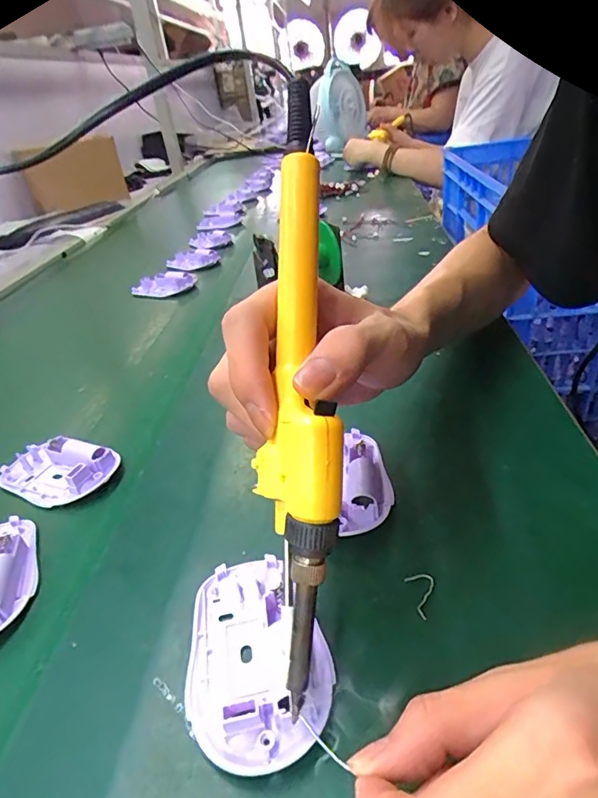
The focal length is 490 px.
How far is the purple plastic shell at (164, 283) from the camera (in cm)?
69.4
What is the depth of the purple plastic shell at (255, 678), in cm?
22.0
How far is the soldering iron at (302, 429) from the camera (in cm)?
18.8
